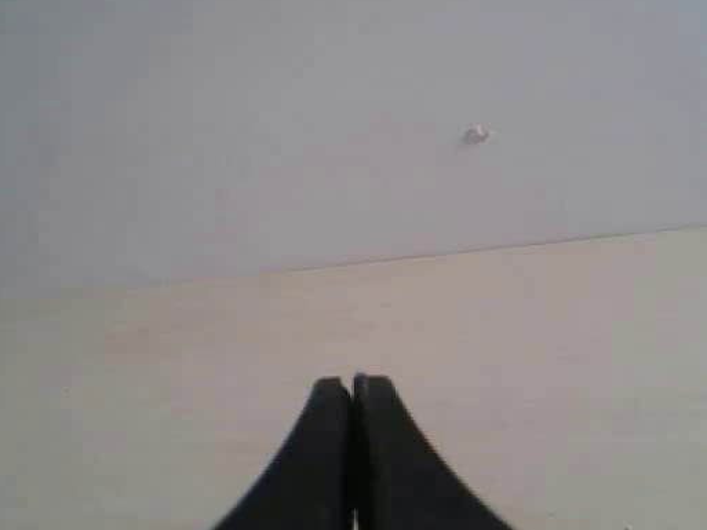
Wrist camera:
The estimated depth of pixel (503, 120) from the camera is 620 millimetres.
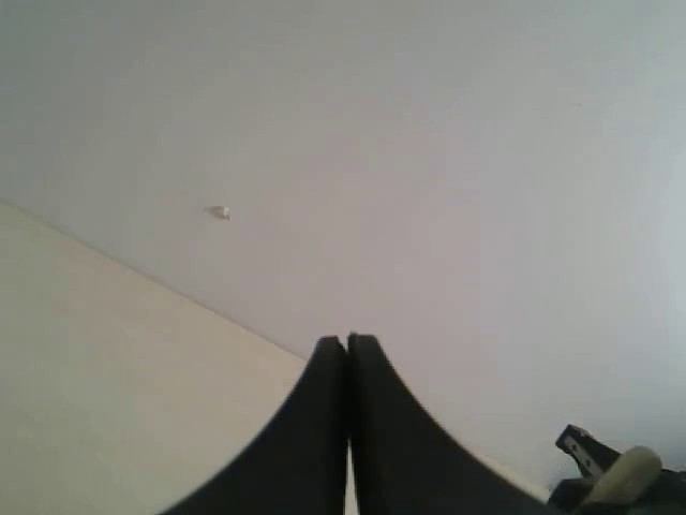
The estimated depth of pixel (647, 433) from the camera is 985 millimetres.
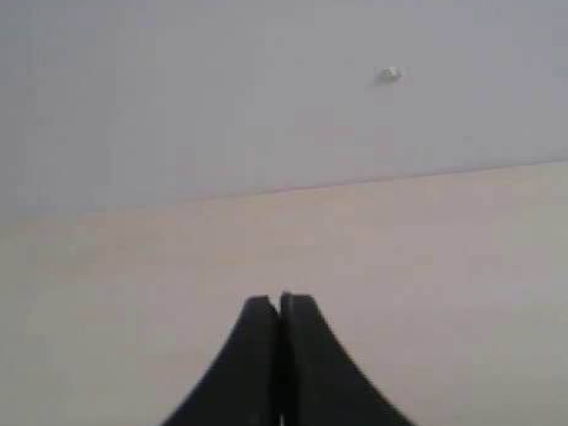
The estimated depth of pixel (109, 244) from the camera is 623 millimetres.
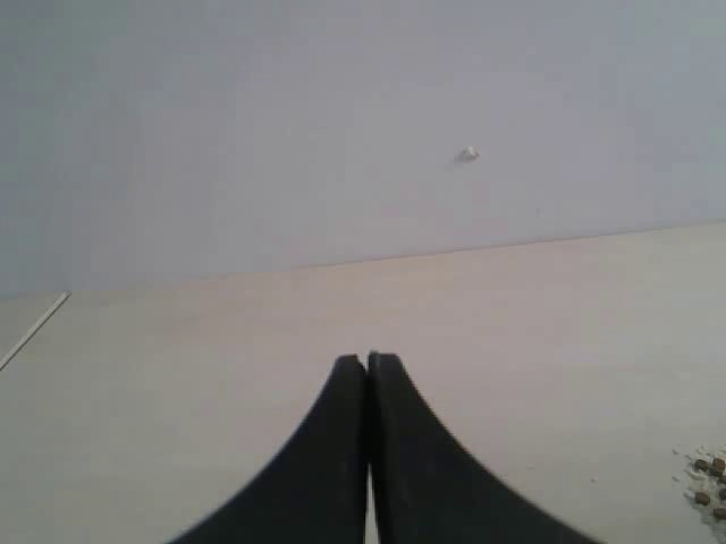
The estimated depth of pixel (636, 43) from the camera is 576 millimetres.
